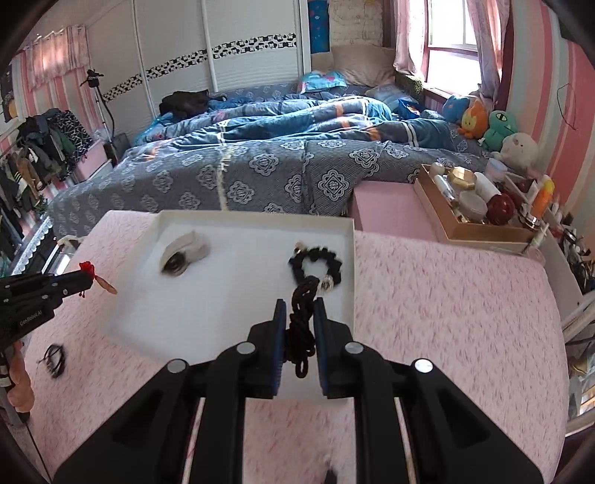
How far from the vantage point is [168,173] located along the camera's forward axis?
61.9cm

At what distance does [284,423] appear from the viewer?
0.17m

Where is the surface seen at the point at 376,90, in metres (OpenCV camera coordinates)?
(0.689, -1.348, 1.591)

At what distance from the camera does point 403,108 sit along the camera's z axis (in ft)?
4.23

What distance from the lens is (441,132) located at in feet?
2.23

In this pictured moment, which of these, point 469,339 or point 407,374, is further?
point 469,339

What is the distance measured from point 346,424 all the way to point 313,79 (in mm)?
2249

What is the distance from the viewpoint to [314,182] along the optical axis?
603mm

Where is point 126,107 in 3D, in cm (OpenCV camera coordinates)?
(-228.3, -183.4, 198.4)

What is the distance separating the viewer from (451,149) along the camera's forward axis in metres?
0.70

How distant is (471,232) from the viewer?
0.36 metres

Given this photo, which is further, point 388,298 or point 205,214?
point 205,214

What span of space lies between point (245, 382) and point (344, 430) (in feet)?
0.58

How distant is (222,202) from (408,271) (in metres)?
0.57

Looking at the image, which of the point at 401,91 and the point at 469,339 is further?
the point at 401,91

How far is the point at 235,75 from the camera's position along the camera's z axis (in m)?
1.88

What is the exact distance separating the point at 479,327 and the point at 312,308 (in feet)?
0.86

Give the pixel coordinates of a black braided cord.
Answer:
[300,328]
